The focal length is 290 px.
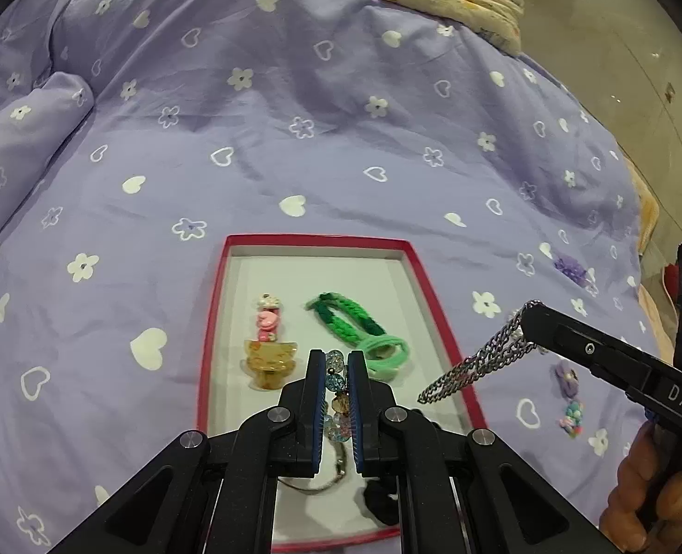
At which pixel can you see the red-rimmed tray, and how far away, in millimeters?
(443, 326), 264 millimeters

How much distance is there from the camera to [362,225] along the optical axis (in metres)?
0.38

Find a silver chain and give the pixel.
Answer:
(473, 366)

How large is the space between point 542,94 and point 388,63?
0.40m

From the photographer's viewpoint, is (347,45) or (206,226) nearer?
(206,226)

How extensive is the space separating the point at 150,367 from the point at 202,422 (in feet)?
0.25

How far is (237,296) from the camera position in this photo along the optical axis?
27.0 cm

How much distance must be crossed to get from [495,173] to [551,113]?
252 millimetres

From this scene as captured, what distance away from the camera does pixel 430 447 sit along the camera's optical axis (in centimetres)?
6.3

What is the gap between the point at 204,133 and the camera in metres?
0.39

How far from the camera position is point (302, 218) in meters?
0.38

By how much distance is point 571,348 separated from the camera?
0.321ft

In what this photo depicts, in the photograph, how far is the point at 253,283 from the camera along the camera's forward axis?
0.942ft

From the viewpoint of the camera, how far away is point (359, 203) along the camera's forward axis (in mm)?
399

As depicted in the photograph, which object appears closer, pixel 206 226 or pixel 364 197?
pixel 206 226

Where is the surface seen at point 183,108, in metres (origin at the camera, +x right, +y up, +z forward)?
(-0.267, 0.292, 0.374)

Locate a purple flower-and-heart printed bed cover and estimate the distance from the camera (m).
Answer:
(301,134), 0.432 m

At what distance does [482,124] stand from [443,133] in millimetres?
99

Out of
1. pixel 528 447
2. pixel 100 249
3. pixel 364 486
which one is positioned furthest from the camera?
pixel 100 249

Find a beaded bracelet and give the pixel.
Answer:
[336,399]

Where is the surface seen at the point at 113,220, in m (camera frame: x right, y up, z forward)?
(-0.291, 0.076, 0.279)
